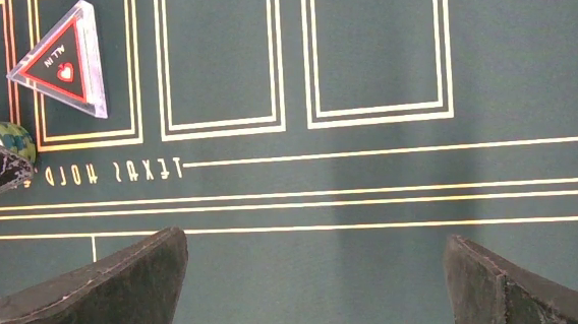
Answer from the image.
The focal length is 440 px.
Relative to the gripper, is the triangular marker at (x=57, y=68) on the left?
Yes
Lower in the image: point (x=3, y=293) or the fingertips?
Point (x=3, y=293)
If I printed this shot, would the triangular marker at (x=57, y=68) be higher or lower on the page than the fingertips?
Higher
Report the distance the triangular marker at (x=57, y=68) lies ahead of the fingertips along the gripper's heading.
14.4 cm
